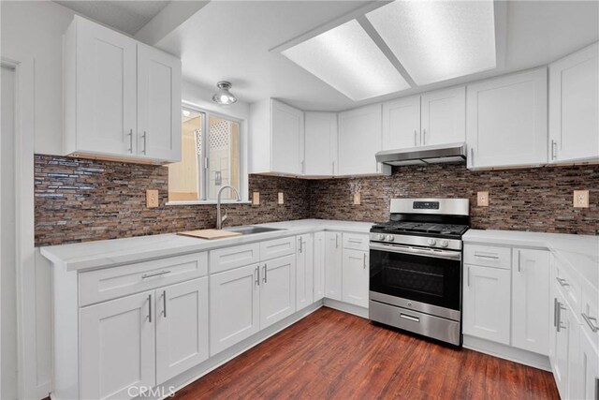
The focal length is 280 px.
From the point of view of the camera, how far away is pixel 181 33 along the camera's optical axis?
1.73 m

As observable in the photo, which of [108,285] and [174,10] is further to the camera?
[174,10]

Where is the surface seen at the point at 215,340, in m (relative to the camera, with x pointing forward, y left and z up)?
(1.95, 0.58, -0.97)

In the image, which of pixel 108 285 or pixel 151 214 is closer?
pixel 108 285

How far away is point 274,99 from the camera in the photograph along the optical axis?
2902 mm

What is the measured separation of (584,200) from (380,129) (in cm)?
174

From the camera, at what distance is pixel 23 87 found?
1.59m

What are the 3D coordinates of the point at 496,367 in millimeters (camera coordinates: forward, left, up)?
(2023, -1408, -1197)

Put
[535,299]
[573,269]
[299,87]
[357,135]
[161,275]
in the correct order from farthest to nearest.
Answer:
[357,135] → [299,87] → [535,299] → [161,275] → [573,269]

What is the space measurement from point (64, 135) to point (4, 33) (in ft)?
1.87

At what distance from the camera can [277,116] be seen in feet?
9.64

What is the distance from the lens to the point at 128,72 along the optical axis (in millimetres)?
1761

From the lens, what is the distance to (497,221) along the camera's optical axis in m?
2.57

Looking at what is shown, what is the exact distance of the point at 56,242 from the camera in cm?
171

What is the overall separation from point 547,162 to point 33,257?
3.48 m

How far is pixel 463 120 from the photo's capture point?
250 centimetres

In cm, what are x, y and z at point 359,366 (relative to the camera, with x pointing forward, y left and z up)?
(202, -43, -119)

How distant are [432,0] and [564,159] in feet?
4.94

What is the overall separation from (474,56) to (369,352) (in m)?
2.33

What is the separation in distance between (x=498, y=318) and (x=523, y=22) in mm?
1974

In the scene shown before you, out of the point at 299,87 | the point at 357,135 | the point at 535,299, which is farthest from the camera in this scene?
the point at 357,135

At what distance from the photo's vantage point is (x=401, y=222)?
117 inches

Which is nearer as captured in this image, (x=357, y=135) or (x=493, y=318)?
(x=493, y=318)
